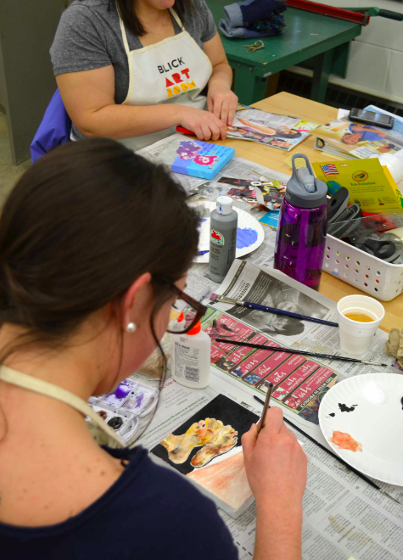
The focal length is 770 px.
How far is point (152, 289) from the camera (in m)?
0.89
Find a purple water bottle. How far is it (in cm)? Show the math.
Pixel: (303, 226)
Endpoints: (299, 281), (305, 155)
Size in pixels = √((305 − 299)² + (281 − 155)²) = 126 px
Real size ≈ 20.6 cm
Distance from the camera = focal length × real size / size in pixels = 770 × 20.6 / 126 = 125.9 cm
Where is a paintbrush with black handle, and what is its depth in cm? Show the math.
Pixel: (297, 352)
Endpoints: (215, 338), (387, 366)
Size in pixels = √((387 − 215)² + (366 − 338)²) = 174 px
Real size ≈ 27.2 cm
Distance from the camera = focal length × real size / size in pixels = 770 × 27.2 / 174 = 120.4 cm
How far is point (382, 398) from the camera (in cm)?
112.6
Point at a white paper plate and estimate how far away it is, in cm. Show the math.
Pixel: (242, 225)
Endpoints: (200, 226), (264, 235)
Size in pixels = √((264 − 200)² + (235 − 226)²) = 65 px
Real size ≈ 12.2 cm
Distance from the camera = focal length × real size / size in pixels = 770 × 12.2 / 65 = 144.5 cm
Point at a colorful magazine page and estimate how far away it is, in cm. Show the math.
Pixel: (268, 128)
Endpoints: (226, 126), (309, 134)
Size in pixels = √((309 − 226)² + (134 − 126)²) = 83 px
Real size ≈ 19.5 cm
Distance from the camera = focal length × real size / size in pixels = 770 × 19.5 / 83 = 180.9 cm
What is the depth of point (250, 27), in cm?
243.5
